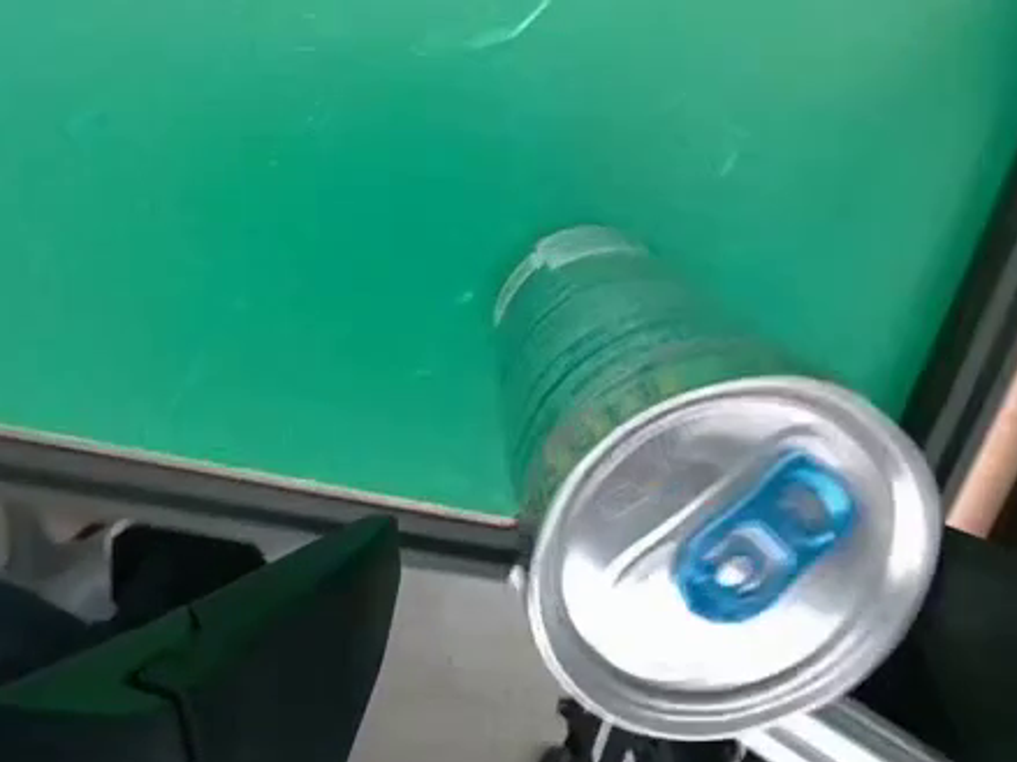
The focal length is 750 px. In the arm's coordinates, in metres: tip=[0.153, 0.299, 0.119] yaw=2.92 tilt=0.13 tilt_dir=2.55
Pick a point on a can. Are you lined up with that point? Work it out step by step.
Can: pixel (726, 487)
Spot straight below the gripper: (658, 550)
Offset right in the image ≈ 0.004 m
Offset up in the image ≈ 0.018 m
Image right, in the arm's axes = (cos(yaw), sin(yaw)) = (cos(2.92), sin(2.92)) = (-0.976, 0.220)
Image up, in the arm's axes = (-sin(yaw), cos(yaw)) = (-0.220, -0.976)
Move = offset right * image right + offset up * image up = 0.004 * (-0.976, 0.220) + 0.018 * (-0.220, -0.976) = (-0.008, -0.017) m
Target = tip + move = (0.153, 0.299) + (-0.008, -0.017) = (0.145, 0.282) m
Distance to move = sqrt((-0.008)^2 + (-0.017)^2) = 0.019 m
Lined up (within 0.02 m)? 0.019 < 0.02, so yes
